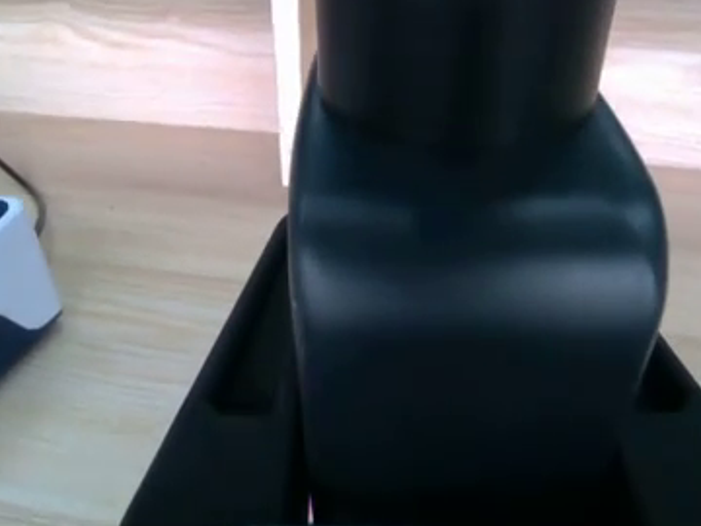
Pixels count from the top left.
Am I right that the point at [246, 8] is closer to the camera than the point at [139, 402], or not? no
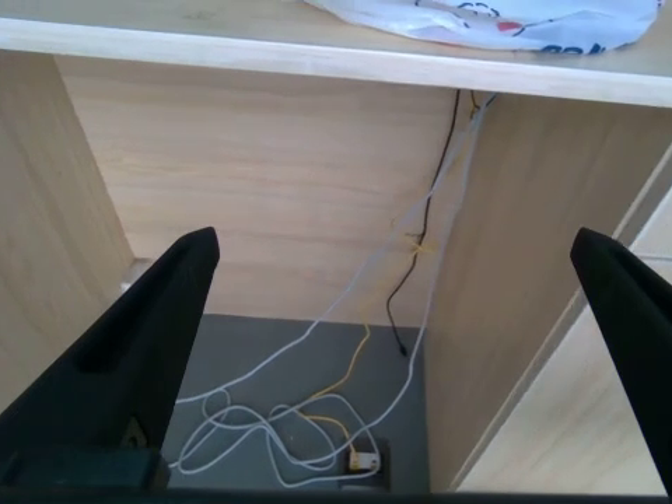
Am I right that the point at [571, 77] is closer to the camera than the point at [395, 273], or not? yes
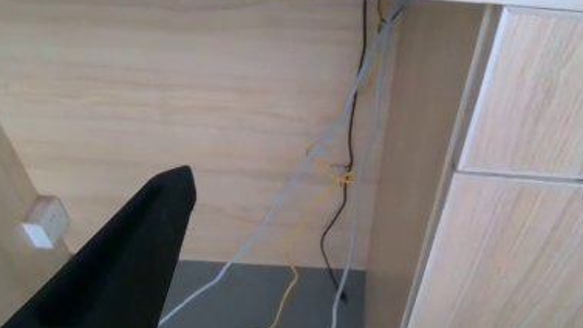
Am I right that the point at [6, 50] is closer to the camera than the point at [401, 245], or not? no
